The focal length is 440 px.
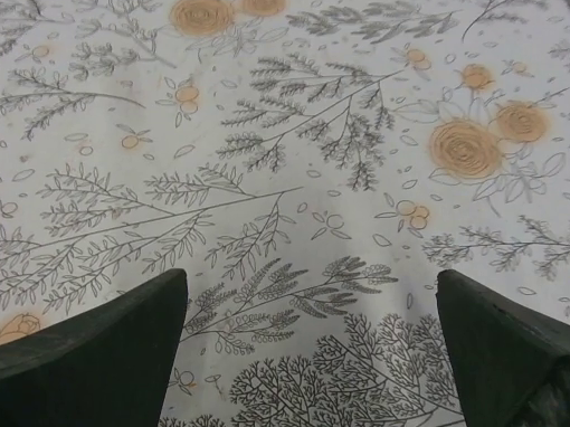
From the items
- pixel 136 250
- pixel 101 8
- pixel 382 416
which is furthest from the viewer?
pixel 101 8

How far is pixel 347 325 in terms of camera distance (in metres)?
0.192

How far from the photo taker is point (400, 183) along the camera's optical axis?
227 mm

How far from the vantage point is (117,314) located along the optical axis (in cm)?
10.2

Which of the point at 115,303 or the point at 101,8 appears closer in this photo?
the point at 115,303

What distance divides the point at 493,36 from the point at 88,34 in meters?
0.255

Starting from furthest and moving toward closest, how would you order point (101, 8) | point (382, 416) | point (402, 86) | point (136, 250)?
point (101, 8) > point (402, 86) > point (136, 250) > point (382, 416)

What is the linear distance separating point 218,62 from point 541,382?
0.791 ft

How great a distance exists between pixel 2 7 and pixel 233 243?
0.221 m

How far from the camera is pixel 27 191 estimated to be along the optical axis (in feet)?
0.734

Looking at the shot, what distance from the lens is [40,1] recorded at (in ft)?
0.949

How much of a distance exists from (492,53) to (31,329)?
29.6cm

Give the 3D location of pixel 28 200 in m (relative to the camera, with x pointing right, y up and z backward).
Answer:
(-0.126, 0.006, -0.221)

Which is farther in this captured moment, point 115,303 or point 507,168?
point 507,168

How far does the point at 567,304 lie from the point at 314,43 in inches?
8.01

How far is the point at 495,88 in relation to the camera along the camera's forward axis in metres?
0.258

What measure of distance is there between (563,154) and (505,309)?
0.590 feet

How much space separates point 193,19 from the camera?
28.3 centimetres

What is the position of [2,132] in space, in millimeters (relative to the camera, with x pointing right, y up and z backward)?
(-149, 43, -241)

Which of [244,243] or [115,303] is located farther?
[244,243]

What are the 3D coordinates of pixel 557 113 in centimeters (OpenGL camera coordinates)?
(16.2, 6.0, -25.0)

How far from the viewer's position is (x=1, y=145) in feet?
0.777

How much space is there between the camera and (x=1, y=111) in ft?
0.812
